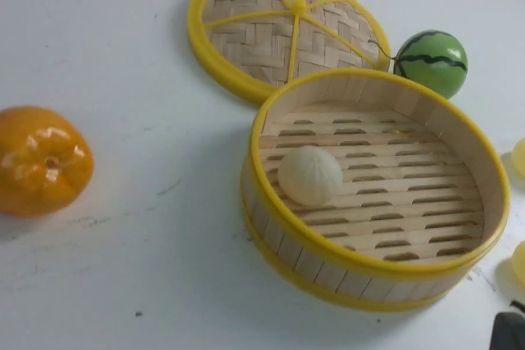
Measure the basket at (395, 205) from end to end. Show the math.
Real span ≈ 21.0 cm
Endpoints: (245, 161), (506, 221)
Apparent span = √((506 - 245)² + (221 - 161)²) = 268 px
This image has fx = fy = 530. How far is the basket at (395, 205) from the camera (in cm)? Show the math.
Distance = focal length × real span / apparent span = 530 × 21.0 / 268 = 41.5 cm
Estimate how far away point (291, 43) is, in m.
0.539
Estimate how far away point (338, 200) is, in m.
0.440
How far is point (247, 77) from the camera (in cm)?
51.6
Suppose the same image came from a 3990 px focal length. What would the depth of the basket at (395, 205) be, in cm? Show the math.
Distance = focal length × real span / apparent span = 3990 × 21.0 / 268 = 312.6 cm
